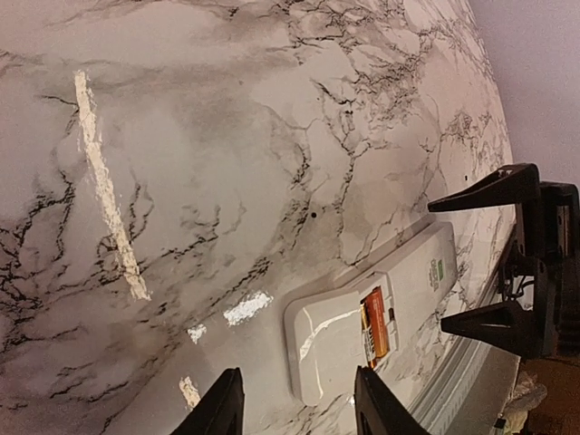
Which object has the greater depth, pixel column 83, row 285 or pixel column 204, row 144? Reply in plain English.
Pixel column 204, row 144 is further away.
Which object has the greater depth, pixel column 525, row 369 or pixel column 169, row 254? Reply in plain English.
Pixel column 525, row 369 is further away.
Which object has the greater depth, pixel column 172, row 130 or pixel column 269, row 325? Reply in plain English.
Pixel column 269, row 325 is further away.
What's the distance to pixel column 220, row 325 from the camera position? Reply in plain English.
Depth: 0.113 m.
